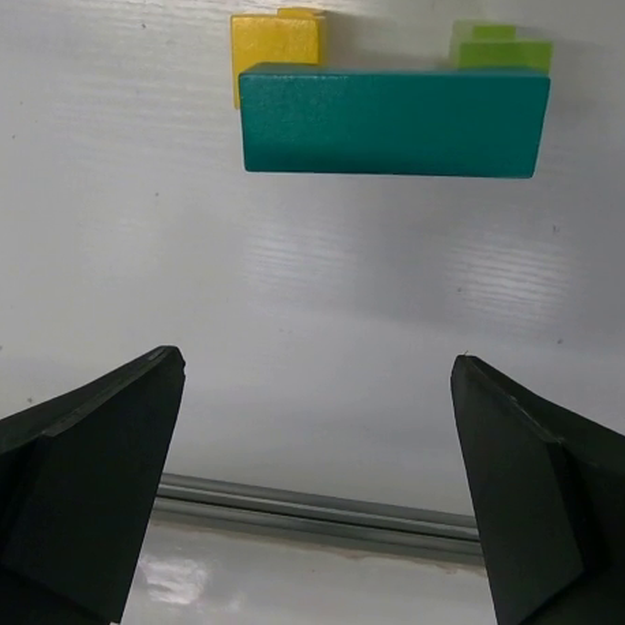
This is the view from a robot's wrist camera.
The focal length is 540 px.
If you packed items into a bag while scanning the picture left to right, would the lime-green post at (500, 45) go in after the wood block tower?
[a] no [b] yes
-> b
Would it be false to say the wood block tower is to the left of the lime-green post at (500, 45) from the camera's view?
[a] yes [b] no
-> b
